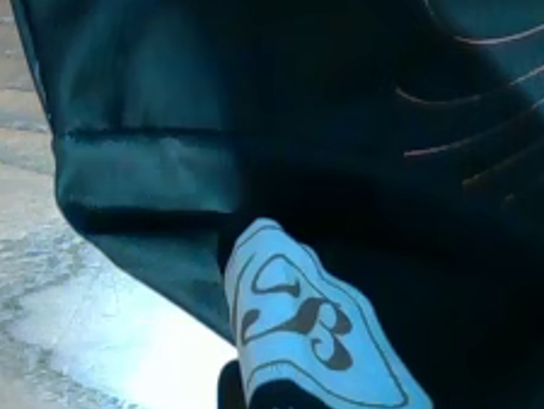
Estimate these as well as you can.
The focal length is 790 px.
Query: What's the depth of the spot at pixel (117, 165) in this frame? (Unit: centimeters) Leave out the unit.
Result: 18.6
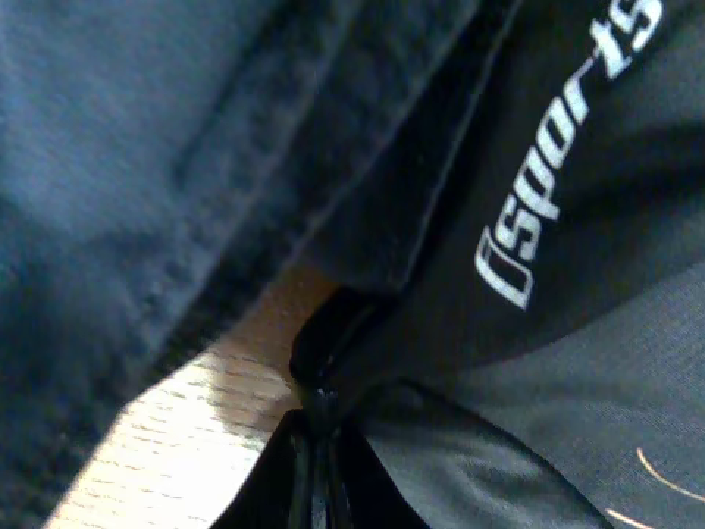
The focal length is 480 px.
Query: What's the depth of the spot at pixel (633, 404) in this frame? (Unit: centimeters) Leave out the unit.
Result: 10.6
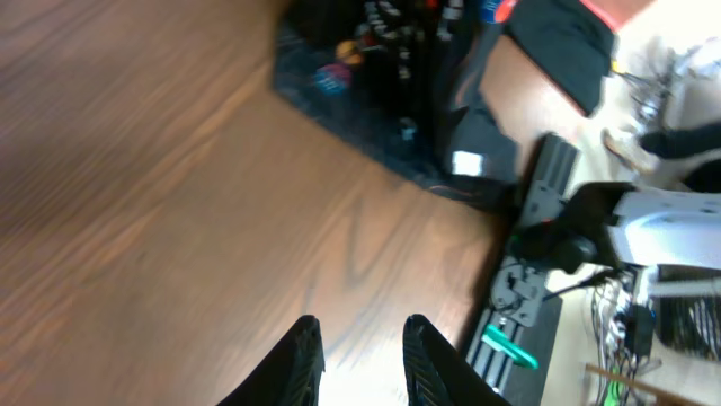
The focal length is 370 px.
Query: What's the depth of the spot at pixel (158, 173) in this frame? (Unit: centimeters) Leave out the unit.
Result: 40.1
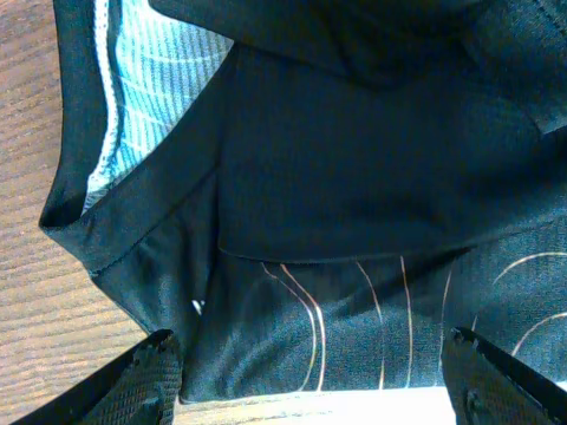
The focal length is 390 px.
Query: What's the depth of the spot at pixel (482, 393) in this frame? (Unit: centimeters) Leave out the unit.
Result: 7.5
